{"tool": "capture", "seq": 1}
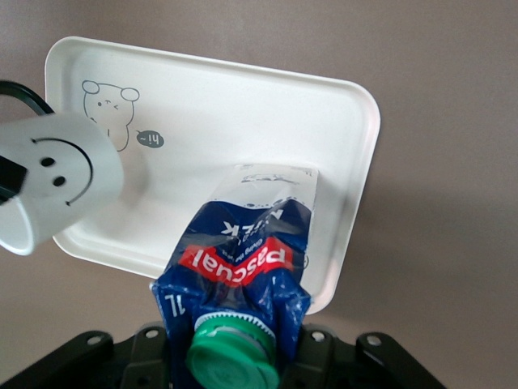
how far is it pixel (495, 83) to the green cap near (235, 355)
0.270 m

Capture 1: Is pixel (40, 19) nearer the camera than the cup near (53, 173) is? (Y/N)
N

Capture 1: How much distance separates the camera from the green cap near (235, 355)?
0.104 m

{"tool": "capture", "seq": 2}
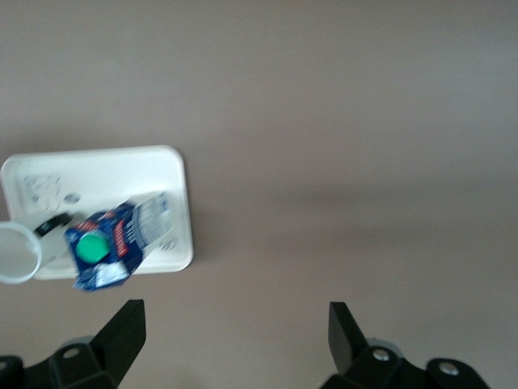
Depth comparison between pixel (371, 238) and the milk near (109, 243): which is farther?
pixel (371, 238)

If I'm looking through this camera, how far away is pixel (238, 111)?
0.512 m

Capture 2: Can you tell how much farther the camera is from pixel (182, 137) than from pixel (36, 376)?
0.420 m

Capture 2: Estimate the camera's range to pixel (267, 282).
0.574 m

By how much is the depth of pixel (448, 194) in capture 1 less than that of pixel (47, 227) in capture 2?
0.222 m

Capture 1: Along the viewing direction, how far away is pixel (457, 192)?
0.262 m

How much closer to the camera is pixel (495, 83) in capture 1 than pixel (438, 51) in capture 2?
0.250 m

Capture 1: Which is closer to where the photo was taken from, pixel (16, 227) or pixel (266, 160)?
pixel (16, 227)

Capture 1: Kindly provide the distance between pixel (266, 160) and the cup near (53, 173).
0.165 m

